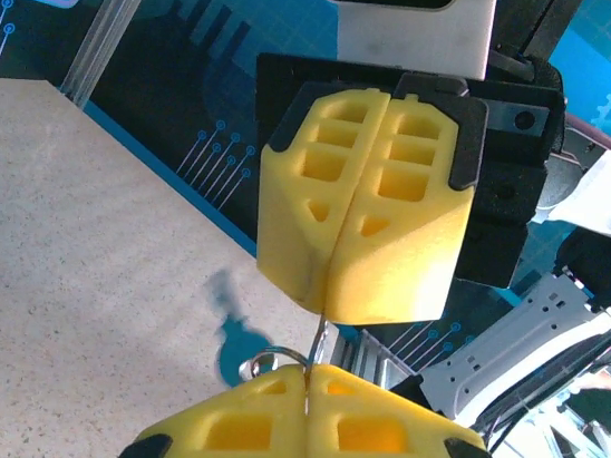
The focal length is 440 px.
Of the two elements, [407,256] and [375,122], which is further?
[375,122]

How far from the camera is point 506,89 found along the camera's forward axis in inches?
5.54

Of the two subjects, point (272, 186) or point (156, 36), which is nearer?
point (272, 186)

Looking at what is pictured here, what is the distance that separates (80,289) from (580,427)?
1.345 m

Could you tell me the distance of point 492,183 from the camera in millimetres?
144

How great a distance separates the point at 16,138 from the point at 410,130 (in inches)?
26.04

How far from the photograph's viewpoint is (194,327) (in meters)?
0.552

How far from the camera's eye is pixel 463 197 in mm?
93

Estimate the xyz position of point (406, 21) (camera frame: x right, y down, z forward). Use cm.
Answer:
(3.2, -6.6, 13.9)

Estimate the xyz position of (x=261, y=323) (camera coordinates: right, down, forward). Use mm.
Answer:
(-66, 142, 650)

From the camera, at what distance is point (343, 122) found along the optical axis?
11.2 cm

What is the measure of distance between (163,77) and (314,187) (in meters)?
0.813

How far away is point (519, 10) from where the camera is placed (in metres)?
0.186

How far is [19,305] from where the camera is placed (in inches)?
16.36

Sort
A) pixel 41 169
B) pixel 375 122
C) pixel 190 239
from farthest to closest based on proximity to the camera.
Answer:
pixel 190 239 → pixel 41 169 → pixel 375 122

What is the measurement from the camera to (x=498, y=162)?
5.73 inches

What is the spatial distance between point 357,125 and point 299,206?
0.032m
